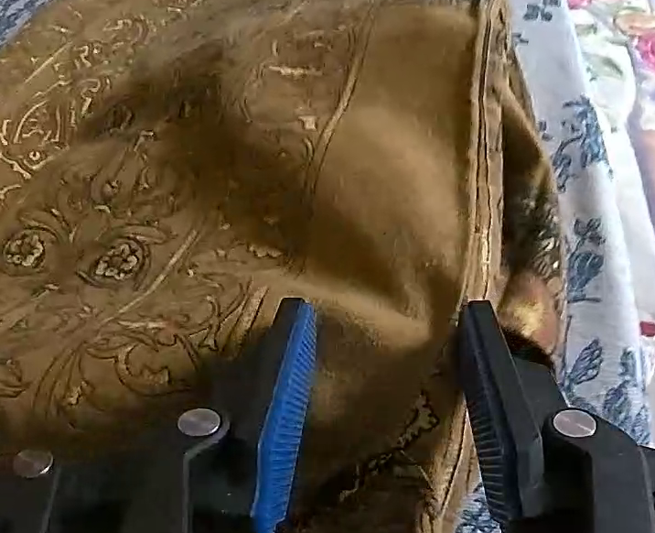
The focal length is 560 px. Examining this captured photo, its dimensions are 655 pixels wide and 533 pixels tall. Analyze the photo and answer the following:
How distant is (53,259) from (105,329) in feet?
0.168

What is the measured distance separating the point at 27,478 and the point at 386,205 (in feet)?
0.391

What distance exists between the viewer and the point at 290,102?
0.648ft

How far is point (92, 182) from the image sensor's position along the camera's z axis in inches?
7.94

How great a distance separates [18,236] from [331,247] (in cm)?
11.8

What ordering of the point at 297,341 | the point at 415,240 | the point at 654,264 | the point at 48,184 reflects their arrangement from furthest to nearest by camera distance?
1. the point at 654,264
2. the point at 48,184
3. the point at 415,240
4. the point at 297,341

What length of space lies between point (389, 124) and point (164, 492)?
5.63 inches

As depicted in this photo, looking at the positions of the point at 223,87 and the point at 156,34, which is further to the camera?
the point at 156,34

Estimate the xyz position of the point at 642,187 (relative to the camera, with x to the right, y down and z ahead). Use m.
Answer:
(0.342, -0.078, 0.554)

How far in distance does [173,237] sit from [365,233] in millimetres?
63

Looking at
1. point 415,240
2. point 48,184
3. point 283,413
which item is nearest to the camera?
point 283,413

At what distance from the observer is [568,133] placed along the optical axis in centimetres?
23.4

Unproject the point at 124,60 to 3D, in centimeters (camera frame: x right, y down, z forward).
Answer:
(-10.2, -9.7, 25.8)

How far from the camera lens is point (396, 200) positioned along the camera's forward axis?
162 mm

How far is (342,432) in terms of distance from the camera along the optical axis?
0.127 meters

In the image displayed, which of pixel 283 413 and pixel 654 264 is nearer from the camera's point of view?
pixel 283 413

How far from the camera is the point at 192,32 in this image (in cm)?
25.5

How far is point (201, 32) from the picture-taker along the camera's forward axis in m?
0.249

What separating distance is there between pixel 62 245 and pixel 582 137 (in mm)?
215

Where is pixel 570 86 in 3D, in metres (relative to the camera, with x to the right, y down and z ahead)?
(0.119, -0.086, 0.253)

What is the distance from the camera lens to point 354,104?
19.1 centimetres

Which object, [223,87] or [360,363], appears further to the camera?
[223,87]

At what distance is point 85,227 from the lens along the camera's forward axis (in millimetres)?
188
